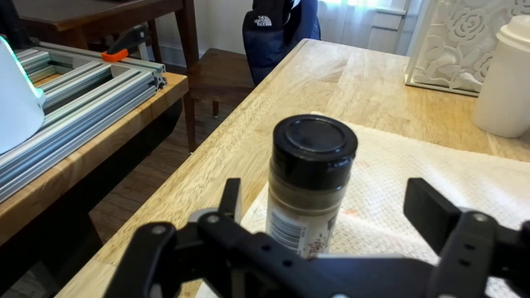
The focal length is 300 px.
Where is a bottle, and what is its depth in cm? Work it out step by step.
Location: (313, 141)
Opposite edges: (268, 175), (343, 194)
Size in pixels = sqrt((343 - 268)^2 + (194 - 175)^2) = 77 px
True size: about 4.0 cm
Depth = focal length * true size / size in pixels = 300 * 4.0 / 77 = 15.6 cm
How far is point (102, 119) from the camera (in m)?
0.382
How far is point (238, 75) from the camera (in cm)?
146.7
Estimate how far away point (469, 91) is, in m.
0.425
